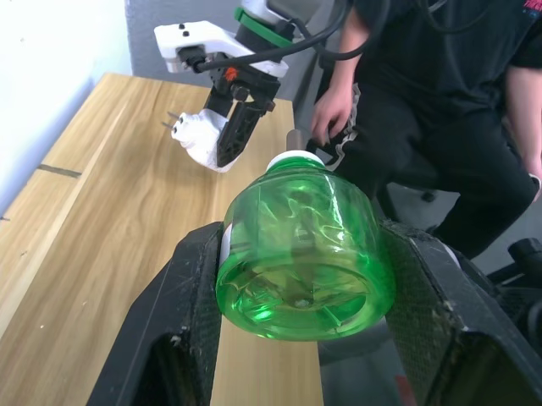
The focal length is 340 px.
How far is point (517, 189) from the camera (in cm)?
86.0
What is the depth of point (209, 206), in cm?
36.1
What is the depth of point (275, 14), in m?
0.257
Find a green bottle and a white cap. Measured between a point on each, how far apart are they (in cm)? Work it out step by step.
Green bottle: pixel (306, 275), depth ≈ 7.3 cm
White cap: pixel (290, 154), depth ≈ 10.5 cm
Gap across the image ≈ 3.1 cm
Depth gap = 10.5 - 7.3 = 3.2 cm
Straight-line distance = √(gap across the image² + depth gap²) = √(3.1² + 3.2²) = 4.5 cm
